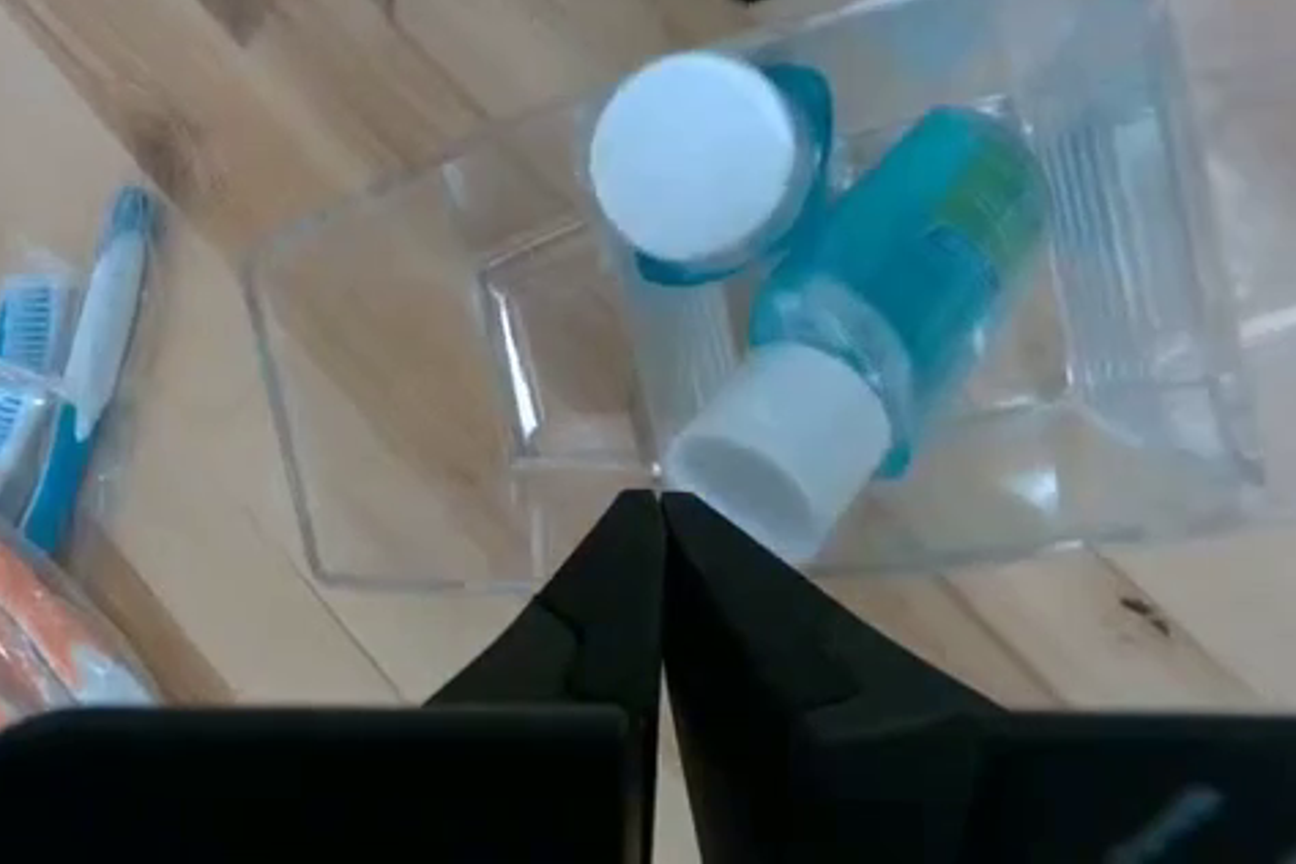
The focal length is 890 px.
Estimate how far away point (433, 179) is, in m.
0.21
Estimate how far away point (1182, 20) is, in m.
0.16
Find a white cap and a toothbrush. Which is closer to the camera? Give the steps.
White cap: at (777, 452), depth ≈ 10.6 cm
Toothbrush: at (121, 261), depth ≈ 23.4 cm
Compare the depths: 10.6 < 23.4
Answer: white cap
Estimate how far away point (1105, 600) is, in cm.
17.5
